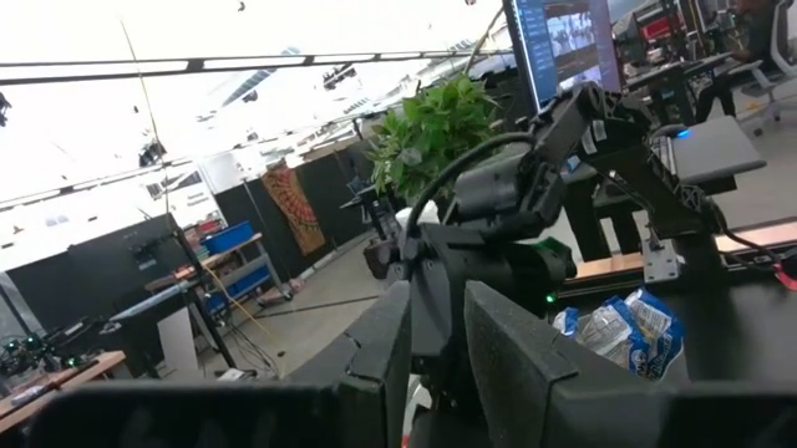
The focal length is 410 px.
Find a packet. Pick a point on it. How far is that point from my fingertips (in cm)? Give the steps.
Where the fingertips would meet: at (439, 298), depth ≈ 11.0 cm
Packet: at (660, 325), depth ≈ 43.0 cm
Forward = object depth - fingertip depth = 43.0 - 11.0 = 32.0 cm
Right of the fingertips ≈ 26.8 cm
Down from the fingertips ≈ 8.6 cm
Straight-line distance = √(forward² + right² + down²) = √(32.0² + 26.8² + 8.6²) = 42.6 cm
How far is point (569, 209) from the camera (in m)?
1.10
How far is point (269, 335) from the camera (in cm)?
399.1
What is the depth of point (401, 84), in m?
5.55
